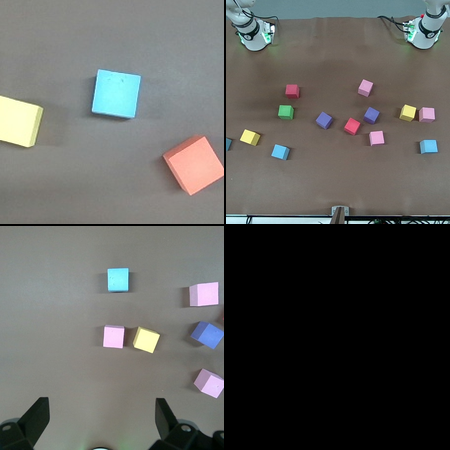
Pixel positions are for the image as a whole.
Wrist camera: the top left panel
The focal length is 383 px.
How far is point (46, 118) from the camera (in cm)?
59.5
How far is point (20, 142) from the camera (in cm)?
53.8
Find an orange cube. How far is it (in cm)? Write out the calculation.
Pixel: (194, 164)
Edge pixels: (174, 177), (214, 152)
Apparent span = sqrt((214 - 174)^2 + (177 - 152)^2) = 47 px
True span ≈ 6.6 cm
Distance from the camera = focal length * true span / apparent span = 383 * 6.6 / 47 = 53.8 cm
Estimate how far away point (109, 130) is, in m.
0.595
